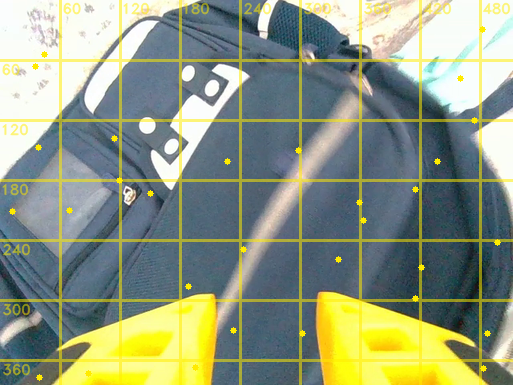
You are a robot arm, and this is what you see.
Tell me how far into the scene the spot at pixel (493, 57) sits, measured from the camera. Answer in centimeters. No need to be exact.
27 cm.

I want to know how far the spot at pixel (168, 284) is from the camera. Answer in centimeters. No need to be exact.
25 cm.

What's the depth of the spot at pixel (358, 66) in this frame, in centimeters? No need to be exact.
26 cm.

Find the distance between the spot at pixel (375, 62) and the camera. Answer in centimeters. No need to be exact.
27 cm.

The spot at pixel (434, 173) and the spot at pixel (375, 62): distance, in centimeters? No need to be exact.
11 cm.

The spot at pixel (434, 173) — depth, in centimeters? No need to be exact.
24 cm.

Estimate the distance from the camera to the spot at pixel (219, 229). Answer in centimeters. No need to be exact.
25 cm.

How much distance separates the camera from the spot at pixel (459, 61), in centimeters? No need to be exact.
27 cm.

